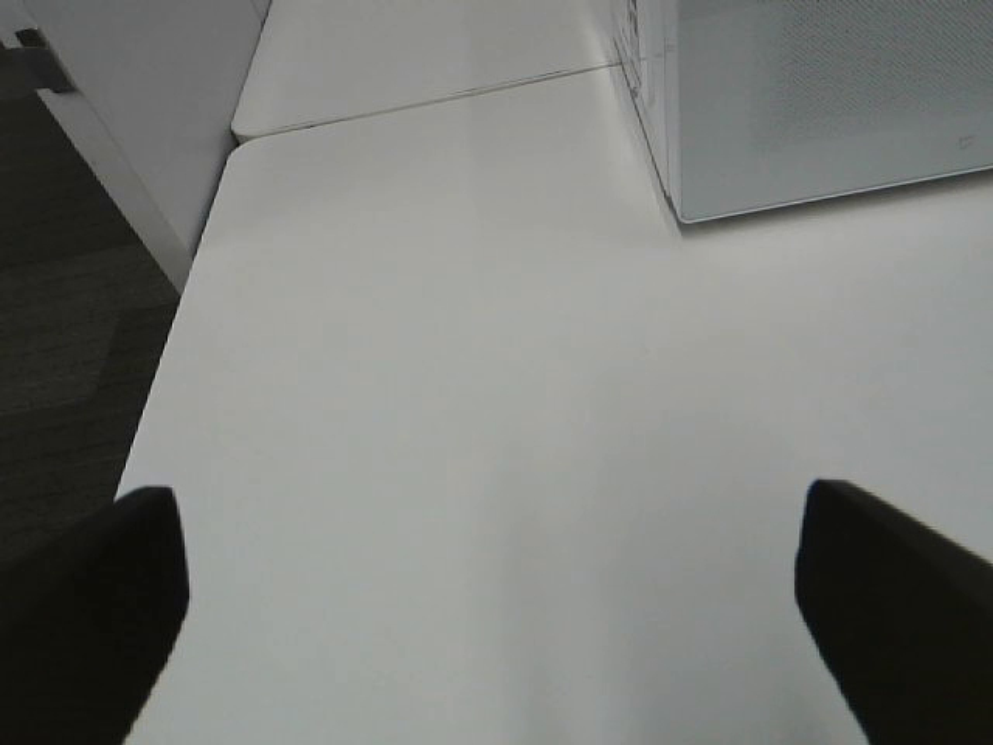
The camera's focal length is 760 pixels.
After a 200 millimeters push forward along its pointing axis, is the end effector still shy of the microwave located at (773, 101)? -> yes
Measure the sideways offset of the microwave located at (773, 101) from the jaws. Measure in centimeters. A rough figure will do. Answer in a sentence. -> Measured sideways from the fingers, the position of the microwave located at (773, 101) is 17 centimeters to the right.
